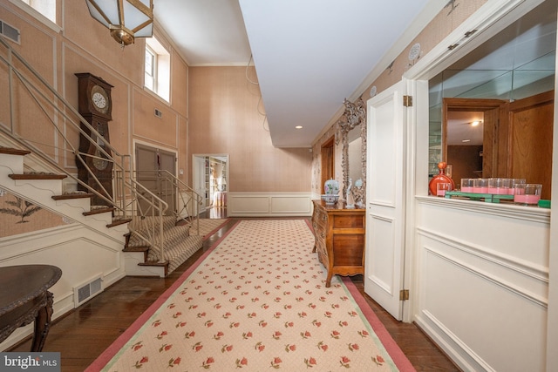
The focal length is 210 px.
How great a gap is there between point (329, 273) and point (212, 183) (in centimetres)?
878

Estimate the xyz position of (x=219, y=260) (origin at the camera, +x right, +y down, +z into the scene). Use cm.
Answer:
(-93, 116, 324)

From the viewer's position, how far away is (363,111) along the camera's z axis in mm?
2768

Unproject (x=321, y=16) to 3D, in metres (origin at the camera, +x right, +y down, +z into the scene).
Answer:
(0.32, -1.30, 1.59)

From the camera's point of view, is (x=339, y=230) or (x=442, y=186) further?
(x=339, y=230)

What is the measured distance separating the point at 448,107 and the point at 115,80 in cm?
557

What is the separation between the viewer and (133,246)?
2.73m

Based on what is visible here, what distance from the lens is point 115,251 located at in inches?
102

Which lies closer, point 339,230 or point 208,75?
point 339,230

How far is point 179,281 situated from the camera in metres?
2.56

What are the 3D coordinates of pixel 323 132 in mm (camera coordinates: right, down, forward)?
(1126, -1360, 5344)

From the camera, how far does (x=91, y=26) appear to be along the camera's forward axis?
3.56m

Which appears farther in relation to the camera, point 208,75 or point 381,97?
point 208,75

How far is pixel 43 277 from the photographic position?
0.98 m

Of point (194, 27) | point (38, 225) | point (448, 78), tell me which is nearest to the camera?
point (38, 225)

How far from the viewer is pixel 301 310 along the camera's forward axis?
1990 mm

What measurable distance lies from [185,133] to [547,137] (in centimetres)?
767

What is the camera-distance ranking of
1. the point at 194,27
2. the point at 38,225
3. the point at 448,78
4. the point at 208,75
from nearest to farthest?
the point at 38,225 < the point at 448,78 < the point at 194,27 < the point at 208,75

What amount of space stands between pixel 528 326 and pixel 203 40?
307 inches

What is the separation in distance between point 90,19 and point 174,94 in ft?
9.00

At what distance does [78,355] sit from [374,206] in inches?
107

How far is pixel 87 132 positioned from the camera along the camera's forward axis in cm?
323

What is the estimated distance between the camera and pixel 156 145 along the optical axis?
17.7 feet
